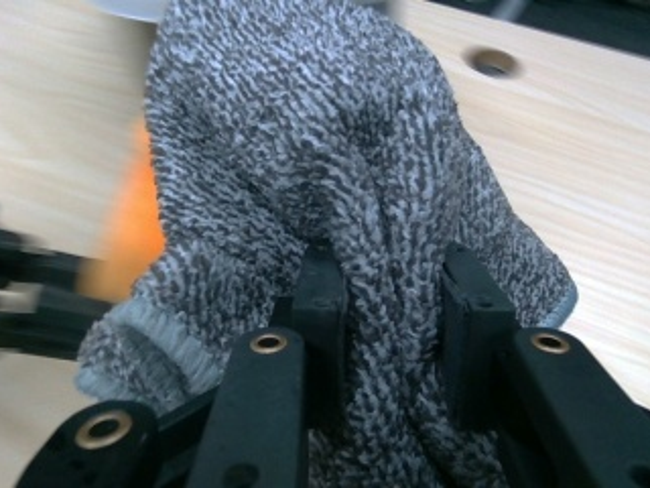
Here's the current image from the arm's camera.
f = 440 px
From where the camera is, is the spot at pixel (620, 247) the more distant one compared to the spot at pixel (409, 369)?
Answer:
yep
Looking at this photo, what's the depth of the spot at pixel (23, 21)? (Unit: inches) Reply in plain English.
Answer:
16.4 inches, roughly.
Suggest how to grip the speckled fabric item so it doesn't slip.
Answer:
Pinch a thick fold firmly
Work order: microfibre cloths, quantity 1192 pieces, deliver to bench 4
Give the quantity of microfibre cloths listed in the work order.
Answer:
1192 pieces
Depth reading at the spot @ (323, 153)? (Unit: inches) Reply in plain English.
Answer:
Close to 3.4 inches.
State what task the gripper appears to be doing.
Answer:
Picking up or moving a cloth
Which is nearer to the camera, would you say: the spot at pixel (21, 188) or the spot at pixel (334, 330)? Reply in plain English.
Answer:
The closer one is the spot at pixel (334, 330).
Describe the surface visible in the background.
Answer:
It is a light, wood-grain tabletop with a round hole in it.
